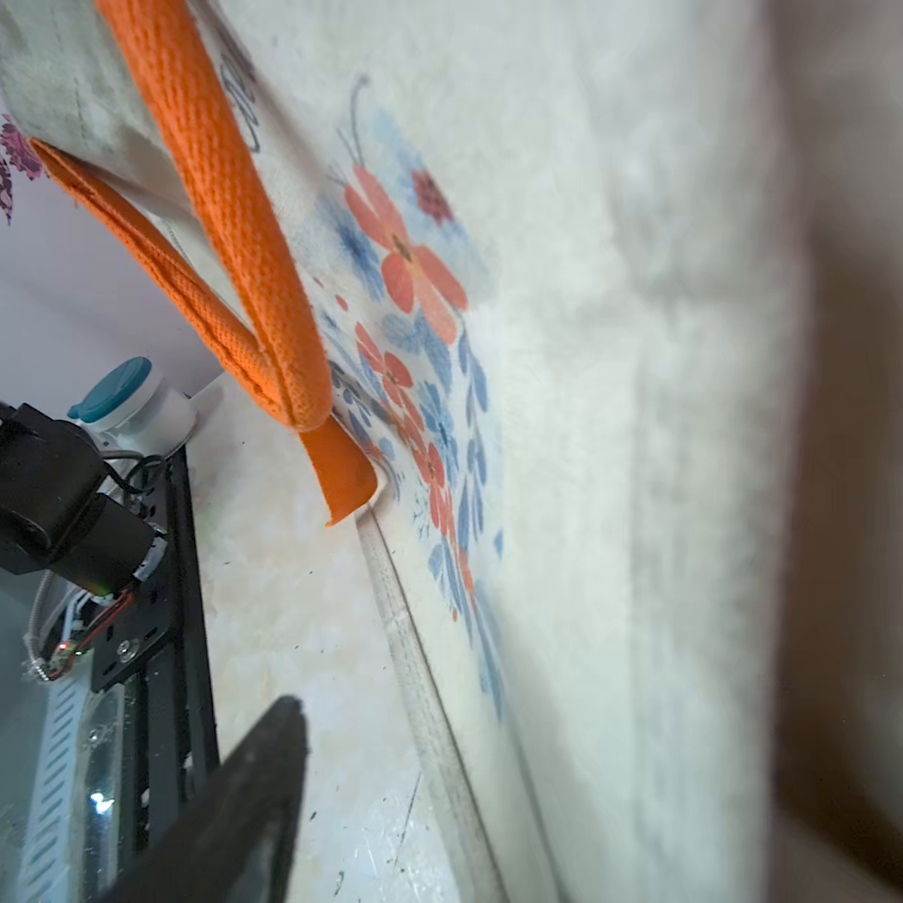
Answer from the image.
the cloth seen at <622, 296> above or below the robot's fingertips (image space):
above
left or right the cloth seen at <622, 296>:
right
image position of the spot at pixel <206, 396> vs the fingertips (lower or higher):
higher
